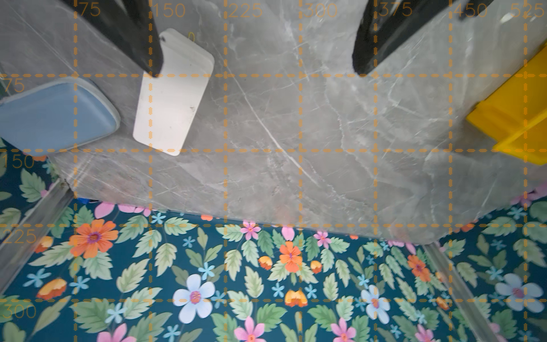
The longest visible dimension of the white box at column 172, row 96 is 5.9 inches.
